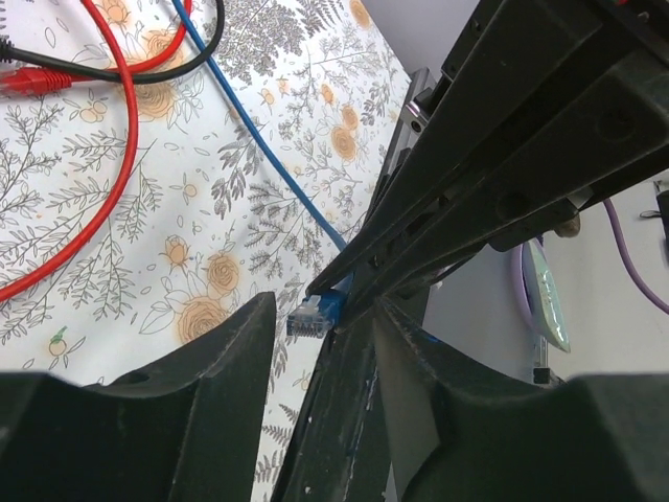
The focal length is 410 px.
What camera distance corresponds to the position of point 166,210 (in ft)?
0.91

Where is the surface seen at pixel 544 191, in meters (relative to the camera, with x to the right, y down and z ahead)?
(0.061, -0.018, 0.115)

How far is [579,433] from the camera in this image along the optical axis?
0.03m

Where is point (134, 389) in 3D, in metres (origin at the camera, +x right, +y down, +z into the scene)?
(-0.030, 0.021, 0.064)

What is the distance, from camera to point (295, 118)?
1.305ft

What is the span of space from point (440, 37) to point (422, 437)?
0.66m

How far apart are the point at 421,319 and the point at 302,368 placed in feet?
0.67

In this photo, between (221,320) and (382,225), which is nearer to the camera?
(382,225)

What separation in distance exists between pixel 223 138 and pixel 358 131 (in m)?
0.20

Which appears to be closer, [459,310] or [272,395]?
[272,395]

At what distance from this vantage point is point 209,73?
331mm

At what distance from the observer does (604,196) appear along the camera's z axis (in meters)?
0.14

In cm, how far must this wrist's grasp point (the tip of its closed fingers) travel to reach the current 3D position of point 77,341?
15.8

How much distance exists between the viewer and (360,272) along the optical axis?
0.15 metres

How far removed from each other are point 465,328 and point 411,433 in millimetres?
539

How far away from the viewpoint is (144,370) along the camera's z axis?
7.9 centimetres

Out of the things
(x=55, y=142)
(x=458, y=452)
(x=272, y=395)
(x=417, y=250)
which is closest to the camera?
(x=458, y=452)

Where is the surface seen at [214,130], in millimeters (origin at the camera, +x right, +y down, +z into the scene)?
(-88, -98, 323)

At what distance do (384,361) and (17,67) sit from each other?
0.858 feet

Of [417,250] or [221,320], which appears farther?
[221,320]

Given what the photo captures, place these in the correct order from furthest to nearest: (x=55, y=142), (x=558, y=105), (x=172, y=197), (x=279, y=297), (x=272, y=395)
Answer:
(x=279, y=297)
(x=272, y=395)
(x=172, y=197)
(x=55, y=142)
(x=558, y=105)

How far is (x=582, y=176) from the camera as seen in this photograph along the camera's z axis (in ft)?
0.35

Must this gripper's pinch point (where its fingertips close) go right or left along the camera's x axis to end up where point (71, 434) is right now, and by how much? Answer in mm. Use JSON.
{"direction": "left", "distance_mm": 21}

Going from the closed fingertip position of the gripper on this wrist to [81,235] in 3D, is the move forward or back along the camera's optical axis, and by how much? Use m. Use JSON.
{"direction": "forward", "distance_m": 0.074}

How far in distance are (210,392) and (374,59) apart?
0.56 m

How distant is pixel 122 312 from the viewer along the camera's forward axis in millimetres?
244

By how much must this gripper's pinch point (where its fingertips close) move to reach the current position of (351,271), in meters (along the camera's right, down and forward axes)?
(0.011, -0.012, 0.002)
